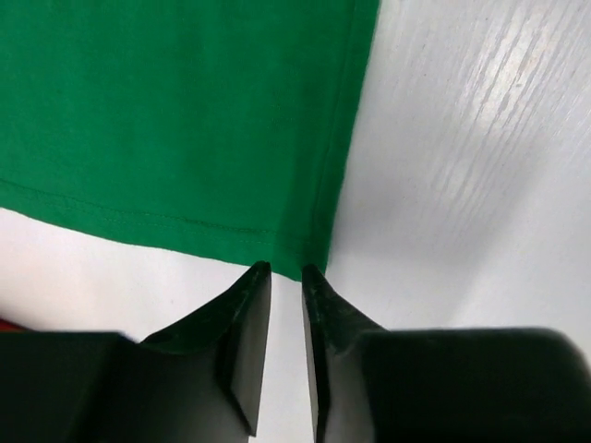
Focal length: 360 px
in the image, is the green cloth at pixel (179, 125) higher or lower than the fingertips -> higher
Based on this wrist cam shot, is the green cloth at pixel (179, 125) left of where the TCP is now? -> yes
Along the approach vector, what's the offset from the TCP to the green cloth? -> 37 millimeters
